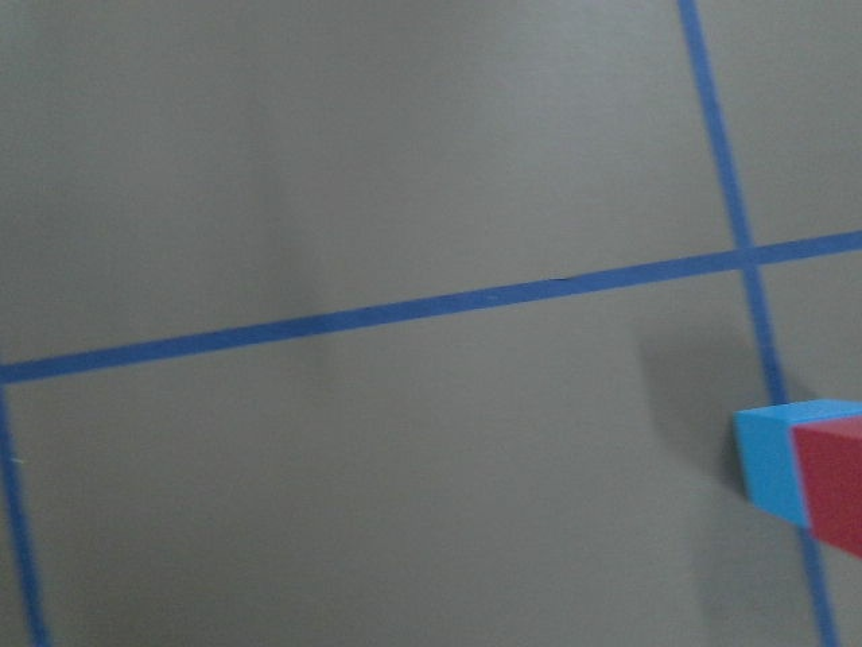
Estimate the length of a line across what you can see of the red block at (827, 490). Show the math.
True span ≈ 5.2 cm
Opposite edges: (827, 421), (827, 542)
Span in pixels = 542 - 421 = 121 px
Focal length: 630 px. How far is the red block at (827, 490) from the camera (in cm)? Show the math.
Distance = focal length · true span / span in pixels = 630 · 5.2 / 121 = 27.1 cm
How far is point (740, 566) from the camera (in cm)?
32.7
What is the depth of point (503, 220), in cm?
33.1
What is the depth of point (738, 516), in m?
0.328
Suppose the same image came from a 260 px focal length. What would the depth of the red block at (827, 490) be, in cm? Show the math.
Distance = focal length · true span / span in pixels = 260 · 5.2 / 121 = 11.2 cm
